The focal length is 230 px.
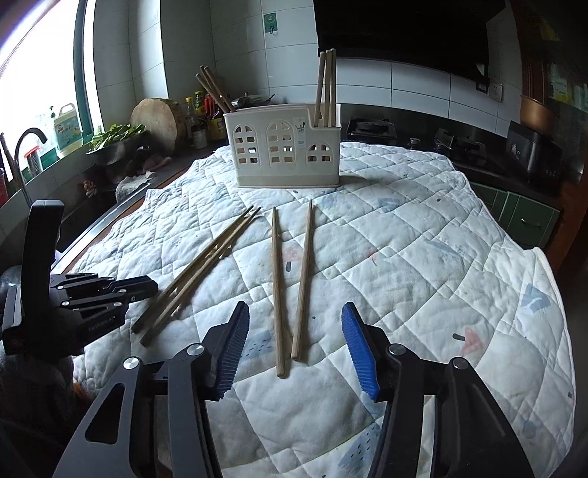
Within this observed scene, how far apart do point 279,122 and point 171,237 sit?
0.790 ft

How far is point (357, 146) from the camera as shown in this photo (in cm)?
58.2

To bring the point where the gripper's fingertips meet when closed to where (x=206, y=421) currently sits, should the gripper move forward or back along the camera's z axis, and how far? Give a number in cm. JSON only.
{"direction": "back", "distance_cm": 8.2}

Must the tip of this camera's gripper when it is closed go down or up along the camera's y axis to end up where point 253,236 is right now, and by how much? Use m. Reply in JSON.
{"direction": "up", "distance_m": 0.054}

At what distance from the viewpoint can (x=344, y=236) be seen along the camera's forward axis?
10.60 inches

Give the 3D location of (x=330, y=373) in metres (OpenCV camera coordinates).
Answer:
(0.027, 0.089, 0.146)

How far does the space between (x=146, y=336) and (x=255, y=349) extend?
0.354 feet

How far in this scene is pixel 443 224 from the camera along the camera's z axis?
0.278m

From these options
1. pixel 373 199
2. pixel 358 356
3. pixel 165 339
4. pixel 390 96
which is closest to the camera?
pixel 358 356

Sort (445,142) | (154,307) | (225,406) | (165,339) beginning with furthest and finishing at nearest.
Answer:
(445,142) → (154,307) → (165,339) → (225,406)

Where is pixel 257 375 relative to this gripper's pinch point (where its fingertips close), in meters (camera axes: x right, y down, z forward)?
(-0.028, 0.056, 0.019)

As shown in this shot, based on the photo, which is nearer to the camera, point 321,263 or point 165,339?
point 165,339

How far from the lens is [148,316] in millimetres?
192

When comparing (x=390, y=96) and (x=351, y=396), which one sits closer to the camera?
(x=351, y=396)

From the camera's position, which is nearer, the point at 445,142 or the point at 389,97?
the point at 445,142

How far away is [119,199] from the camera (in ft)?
2.029

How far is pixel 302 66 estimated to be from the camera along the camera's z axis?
35.25 inches

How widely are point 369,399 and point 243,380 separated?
0.301ft

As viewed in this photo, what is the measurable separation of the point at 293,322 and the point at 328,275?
64mm

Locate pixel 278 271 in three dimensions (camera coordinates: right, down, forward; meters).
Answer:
(-0.014, 0.021, 0.231)

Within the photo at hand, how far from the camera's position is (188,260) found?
0.845 feet

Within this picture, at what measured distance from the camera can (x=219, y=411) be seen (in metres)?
0.125

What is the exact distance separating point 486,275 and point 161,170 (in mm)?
922

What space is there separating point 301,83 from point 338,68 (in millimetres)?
214

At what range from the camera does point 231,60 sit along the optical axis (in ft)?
3.037

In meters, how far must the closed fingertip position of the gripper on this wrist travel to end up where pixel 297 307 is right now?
0.064

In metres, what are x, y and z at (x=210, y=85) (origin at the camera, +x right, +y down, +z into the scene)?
(-0.128, -0.256, 0.267)
